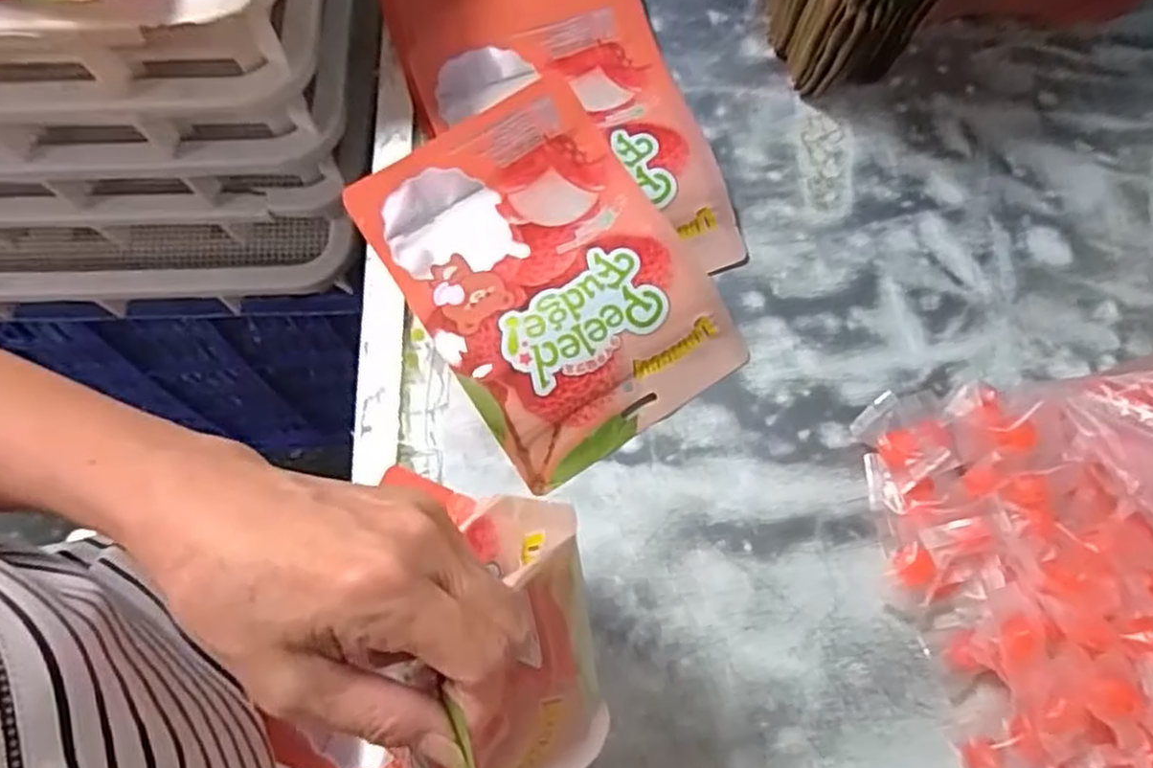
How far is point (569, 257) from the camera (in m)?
0.426
